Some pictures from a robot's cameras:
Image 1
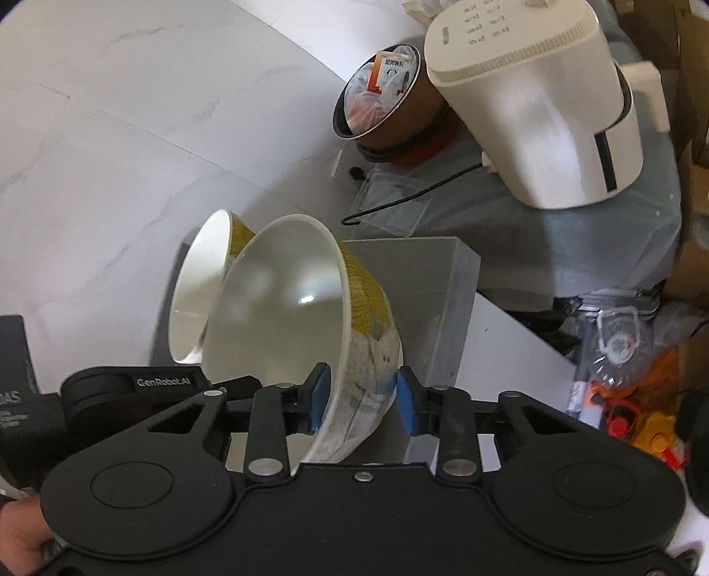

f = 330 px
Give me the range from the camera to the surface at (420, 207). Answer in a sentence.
Relative to the camera, the surface at (420, 207) sits at a depth of 53.9 centimeters.

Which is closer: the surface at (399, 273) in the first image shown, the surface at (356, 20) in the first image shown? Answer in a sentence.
Between the surface at (399, 273) in the first image shown and the surface at (356, 20) in the first image shown, the one closer to the camera is the surface at (399, 273) in the first image shown.

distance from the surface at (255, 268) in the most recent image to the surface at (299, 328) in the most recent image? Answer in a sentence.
The direct distance between the surface at (255, 268) in the most recent image and the surface at (299, 328) in the most recent image works out to 4.9 centimeters.

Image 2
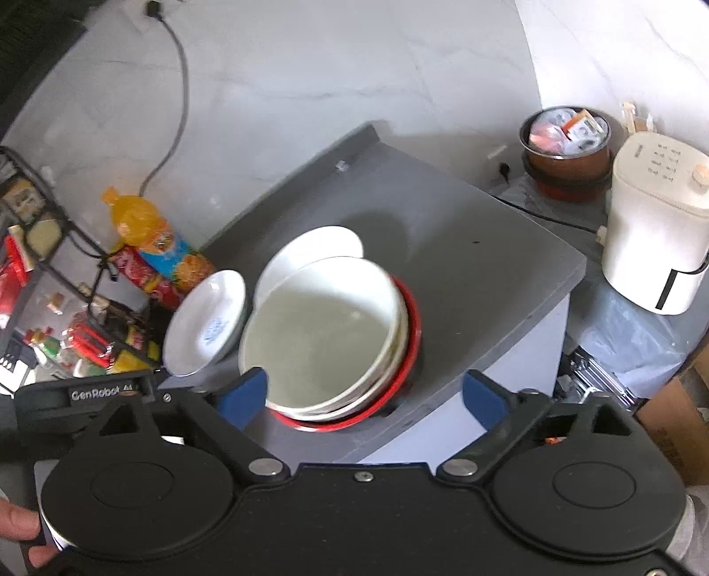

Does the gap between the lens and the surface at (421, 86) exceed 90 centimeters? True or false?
false

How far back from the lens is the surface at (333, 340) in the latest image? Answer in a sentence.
In camera coordinates, the surface at (333, 340) in the latest image has a depth of 32.8 centimeters.

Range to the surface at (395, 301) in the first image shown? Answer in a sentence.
The depth of the surface at (395, 301) in the first image shown is 20.8 centimeters.

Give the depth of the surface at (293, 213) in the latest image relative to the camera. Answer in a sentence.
From the lens, the surface at (293, 213) in the latest image is about 61.7 centimeters away.

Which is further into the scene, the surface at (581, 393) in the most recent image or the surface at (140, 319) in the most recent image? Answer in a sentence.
Of the surface at (581, 393) in the most recent image and the surface at (140, 319) in the most recent image, the one with the larger depth is the surface at (581, 393) in the most recent image.

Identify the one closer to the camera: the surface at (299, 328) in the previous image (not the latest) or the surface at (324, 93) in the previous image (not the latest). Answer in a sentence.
Of the surface at (324, 93) in the previous image (not the latest) and the surface at (299, 328) in the previous image (not the latest), the one nearer the lens is the surface at (299, 328) in the previous image (not the latest).

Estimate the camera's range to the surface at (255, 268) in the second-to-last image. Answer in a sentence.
From the lens, the surface at (255, 268) in the second-to-last image is about 20.8 centimeters away.

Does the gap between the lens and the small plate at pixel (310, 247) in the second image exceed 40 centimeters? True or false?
true

